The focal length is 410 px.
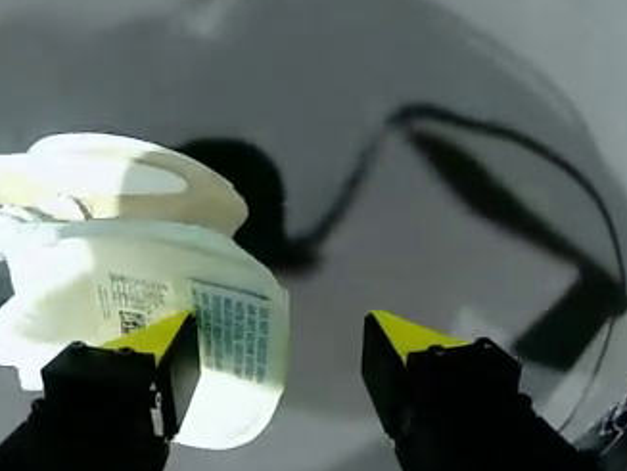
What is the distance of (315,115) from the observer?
0.701 feet

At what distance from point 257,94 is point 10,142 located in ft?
0.46

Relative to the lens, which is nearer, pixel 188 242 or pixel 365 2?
pixel 188 242

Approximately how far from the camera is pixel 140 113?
188 millimetres

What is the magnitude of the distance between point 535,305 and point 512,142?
0.13m

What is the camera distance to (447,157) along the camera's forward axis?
243 mm

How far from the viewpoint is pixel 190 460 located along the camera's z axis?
0.754 feet

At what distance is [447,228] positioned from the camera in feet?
0.82

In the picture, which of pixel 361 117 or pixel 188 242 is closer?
pixel 188 242

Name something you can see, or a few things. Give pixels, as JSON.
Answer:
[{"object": "lifted tongue", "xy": [232, 341]}]

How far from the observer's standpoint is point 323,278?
9.12 inches

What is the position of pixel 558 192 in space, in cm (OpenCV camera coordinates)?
(19.6, -2.6, 28.1)

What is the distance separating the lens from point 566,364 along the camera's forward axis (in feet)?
1.06

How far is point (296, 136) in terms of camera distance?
0.21m

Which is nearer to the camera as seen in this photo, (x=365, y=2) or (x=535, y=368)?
(x=365, y=2)

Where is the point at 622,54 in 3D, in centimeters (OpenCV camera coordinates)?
(32.0, -16.3, 29.2)

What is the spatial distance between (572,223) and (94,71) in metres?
0.36

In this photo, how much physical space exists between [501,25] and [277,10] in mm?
165
